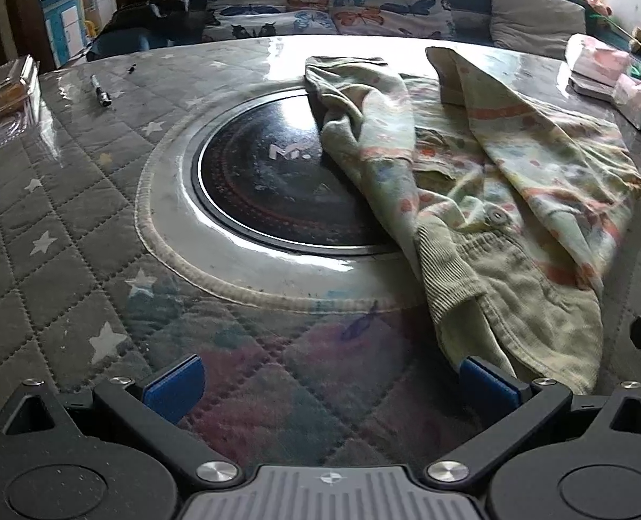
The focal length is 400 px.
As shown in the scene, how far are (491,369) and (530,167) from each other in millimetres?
226

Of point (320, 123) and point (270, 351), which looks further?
point (320, 123)

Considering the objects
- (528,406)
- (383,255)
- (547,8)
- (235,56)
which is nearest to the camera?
(528,406)

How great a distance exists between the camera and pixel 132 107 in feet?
1.25

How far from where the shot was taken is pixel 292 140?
0.32m

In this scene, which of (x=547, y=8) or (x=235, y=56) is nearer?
(x=235, y=56)

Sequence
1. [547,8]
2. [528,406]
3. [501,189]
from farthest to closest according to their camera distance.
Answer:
1. [547,8]
2. [501,189]
3. [528,406]

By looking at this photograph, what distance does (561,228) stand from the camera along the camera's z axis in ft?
0.71

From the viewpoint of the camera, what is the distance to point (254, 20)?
1497mm

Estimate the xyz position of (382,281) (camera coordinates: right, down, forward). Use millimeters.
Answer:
(35, 12, 222)

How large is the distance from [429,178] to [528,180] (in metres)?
0.08

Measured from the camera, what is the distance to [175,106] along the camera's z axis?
376mm

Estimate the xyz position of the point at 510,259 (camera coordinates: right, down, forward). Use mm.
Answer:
(113, 0, 214)

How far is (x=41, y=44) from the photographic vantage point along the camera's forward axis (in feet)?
6.03

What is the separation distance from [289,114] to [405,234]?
207 mm

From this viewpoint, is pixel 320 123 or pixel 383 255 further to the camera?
pixel 320 123

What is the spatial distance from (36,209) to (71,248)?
79mm

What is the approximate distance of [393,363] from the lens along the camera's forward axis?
186 mm

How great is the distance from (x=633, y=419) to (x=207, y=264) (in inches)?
8.67

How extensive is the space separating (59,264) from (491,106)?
39.1cm

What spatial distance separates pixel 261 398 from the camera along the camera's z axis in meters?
0.17

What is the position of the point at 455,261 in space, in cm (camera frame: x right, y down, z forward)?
(6.4, 0.1, 17.8)

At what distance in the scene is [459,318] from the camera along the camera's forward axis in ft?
0.54
